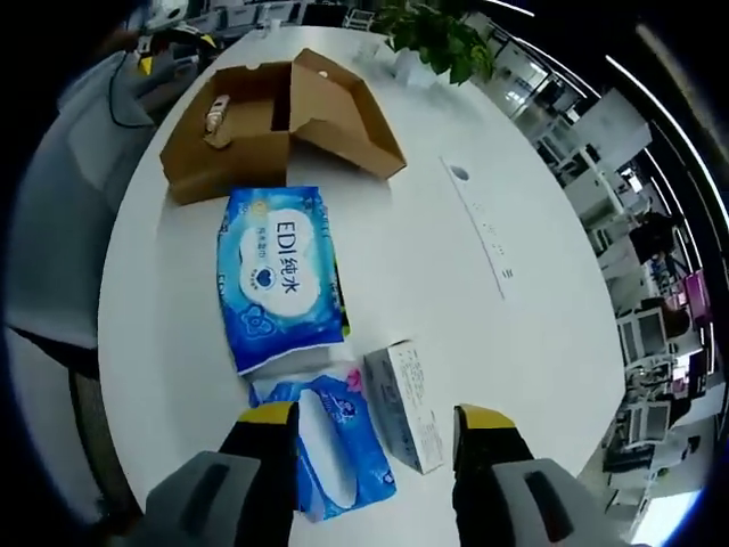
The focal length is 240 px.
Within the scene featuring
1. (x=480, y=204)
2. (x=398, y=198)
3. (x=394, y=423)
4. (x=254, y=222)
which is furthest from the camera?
(x=480, y=204)

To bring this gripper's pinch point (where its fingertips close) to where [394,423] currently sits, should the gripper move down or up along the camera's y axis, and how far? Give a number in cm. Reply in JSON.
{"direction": "down", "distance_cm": 5.9}

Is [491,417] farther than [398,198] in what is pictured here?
No

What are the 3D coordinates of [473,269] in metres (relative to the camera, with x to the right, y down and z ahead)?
(0.141, -0.033, 0.326)

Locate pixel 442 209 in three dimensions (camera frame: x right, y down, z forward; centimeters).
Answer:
(10.5, -12.9, 34.9)

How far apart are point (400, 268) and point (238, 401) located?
0.232m

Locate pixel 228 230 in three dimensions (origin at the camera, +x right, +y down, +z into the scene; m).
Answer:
(-0.148, -0.062, 0.205)

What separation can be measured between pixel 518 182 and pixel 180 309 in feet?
2.323

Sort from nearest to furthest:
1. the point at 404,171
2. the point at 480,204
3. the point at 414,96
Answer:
the point at 404,171 < the point at 480,204 < the point at 414,96

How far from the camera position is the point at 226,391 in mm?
185

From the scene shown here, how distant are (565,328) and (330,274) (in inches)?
17.88

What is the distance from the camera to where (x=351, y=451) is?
14.8 centimetres

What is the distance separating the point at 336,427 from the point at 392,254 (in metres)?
0.205

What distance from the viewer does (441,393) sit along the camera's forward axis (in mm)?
250

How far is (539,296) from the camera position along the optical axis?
36.2 centimetres

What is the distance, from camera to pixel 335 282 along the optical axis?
0.216 meters

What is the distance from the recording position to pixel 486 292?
0.321 m

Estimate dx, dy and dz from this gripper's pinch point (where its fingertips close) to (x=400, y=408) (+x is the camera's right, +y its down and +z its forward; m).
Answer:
(0.009, 0.038, 0.050)

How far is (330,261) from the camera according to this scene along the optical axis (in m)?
0.221

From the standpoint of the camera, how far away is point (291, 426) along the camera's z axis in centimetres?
8.3

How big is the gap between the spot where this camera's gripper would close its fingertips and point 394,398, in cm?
6.4

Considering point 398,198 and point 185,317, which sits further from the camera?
point 398,198

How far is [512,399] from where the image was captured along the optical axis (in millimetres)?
277

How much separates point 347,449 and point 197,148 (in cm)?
31.0

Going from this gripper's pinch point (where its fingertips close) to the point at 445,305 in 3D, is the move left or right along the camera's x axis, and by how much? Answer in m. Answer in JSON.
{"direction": "right", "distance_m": 0.077}

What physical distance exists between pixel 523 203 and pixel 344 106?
435 millimetres

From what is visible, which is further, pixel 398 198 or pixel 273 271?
pixel 398 198
